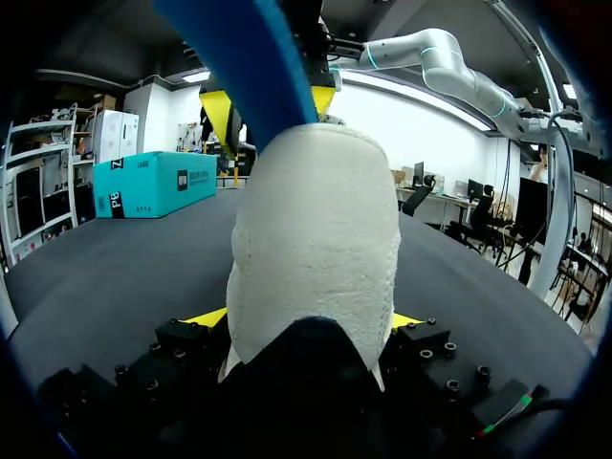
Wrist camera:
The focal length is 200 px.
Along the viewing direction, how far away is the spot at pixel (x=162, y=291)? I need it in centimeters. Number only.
15
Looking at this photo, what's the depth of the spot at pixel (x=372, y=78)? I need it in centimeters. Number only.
231
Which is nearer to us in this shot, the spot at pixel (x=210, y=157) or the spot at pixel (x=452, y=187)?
spot at pixel (x=210, y=157)
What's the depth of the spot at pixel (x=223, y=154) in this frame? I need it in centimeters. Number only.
257
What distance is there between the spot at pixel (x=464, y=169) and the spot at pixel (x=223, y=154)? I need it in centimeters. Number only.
466
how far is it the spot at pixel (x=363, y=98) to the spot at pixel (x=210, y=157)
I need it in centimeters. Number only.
326
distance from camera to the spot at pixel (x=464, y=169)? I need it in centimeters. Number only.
317
